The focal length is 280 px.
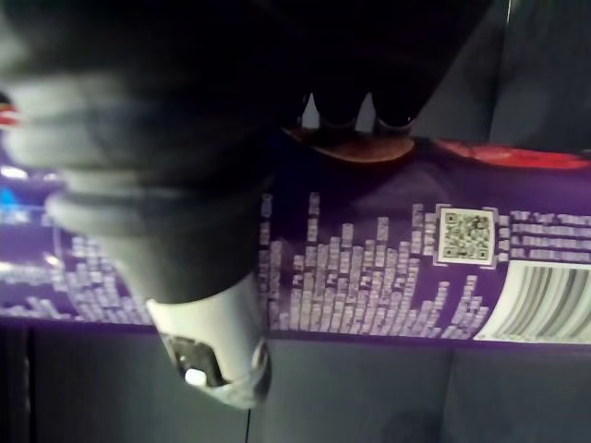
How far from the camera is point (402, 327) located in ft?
0.27

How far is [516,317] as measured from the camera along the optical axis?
3.11 inches

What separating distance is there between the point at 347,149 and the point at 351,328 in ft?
0.17

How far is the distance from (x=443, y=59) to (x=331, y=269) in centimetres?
6.2

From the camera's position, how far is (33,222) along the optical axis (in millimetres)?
68

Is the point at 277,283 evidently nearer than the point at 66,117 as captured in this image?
No

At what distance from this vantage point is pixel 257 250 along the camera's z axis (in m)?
0.07

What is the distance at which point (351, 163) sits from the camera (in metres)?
0.08

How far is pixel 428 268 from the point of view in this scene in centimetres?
7.3

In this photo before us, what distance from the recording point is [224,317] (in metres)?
0.06

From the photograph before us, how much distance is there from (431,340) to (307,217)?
5.5 centimetres

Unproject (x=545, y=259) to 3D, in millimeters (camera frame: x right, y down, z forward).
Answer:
(68, 7, 74)

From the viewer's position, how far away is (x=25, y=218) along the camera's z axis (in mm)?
68

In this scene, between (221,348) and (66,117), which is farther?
(221,348)

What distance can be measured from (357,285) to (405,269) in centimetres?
1.3

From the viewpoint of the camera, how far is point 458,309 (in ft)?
0.25

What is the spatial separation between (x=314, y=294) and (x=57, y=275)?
0.07m

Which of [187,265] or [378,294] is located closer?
[187,265]

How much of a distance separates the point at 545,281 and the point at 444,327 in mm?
28

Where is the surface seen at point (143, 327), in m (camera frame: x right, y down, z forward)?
(-0.043, 0.028, 0.084)

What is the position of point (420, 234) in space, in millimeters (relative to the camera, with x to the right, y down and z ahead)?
(34, 1, 72)
